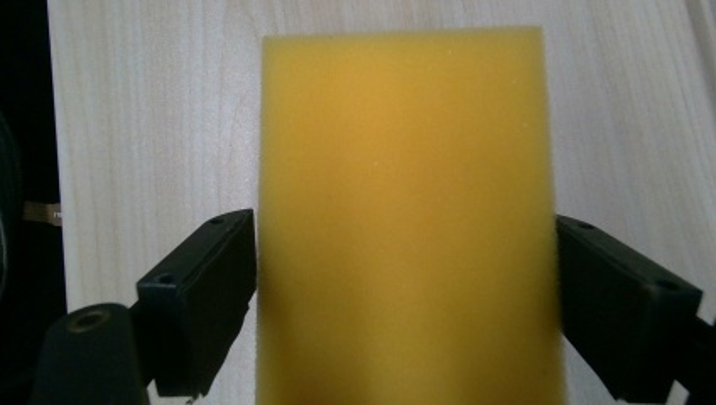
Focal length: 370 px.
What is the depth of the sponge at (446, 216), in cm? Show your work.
Real span ≈ 6.1 cm
Edge pixels: (260, 216), (553, 216)
Span in the image = 553 - 260 = 293 px
Distance from the camera = focal length * real span / span in the image = 370 * 6.1 / 293 = 7.7 cm
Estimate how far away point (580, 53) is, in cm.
12.1
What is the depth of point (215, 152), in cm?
12.5
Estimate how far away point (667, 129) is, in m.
0.117
